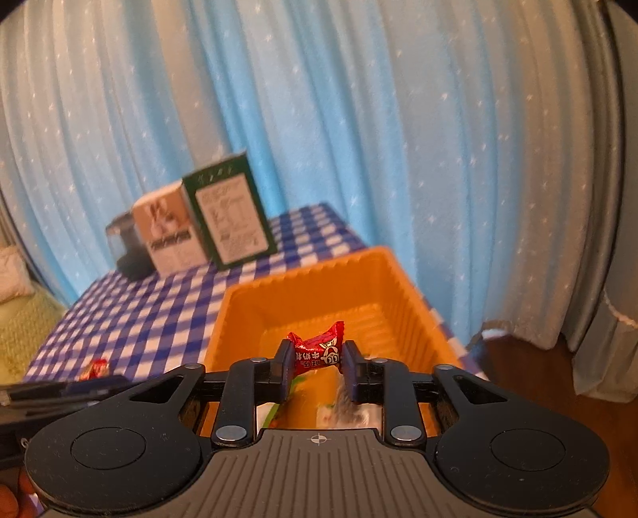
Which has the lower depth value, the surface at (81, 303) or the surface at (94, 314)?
surface at (94, 314)
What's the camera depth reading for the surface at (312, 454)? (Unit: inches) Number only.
2.0
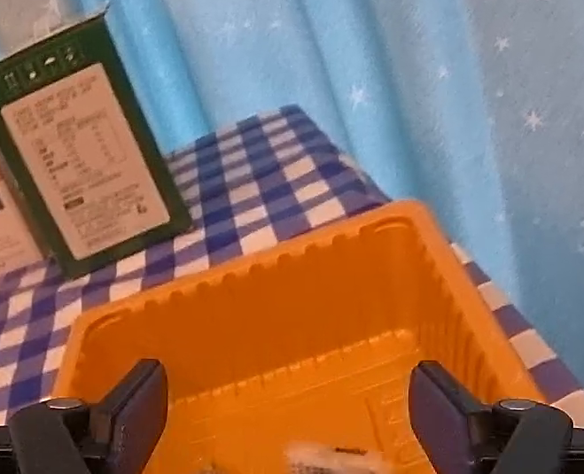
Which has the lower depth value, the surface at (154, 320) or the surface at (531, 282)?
surface at (154, 320)
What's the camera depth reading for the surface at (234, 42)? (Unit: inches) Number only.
30.8
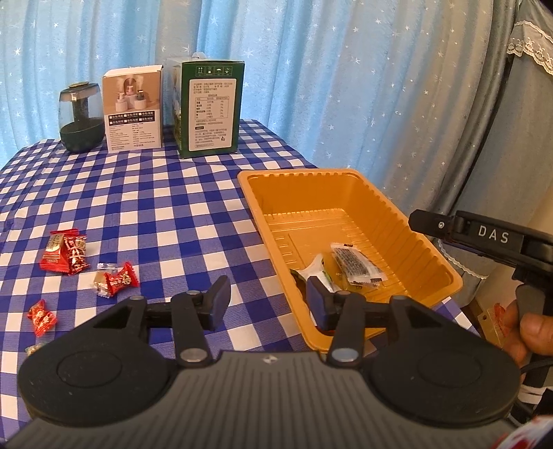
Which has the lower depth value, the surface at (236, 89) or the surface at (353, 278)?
surface at (353, 278)
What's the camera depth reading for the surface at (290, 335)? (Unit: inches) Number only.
9.6
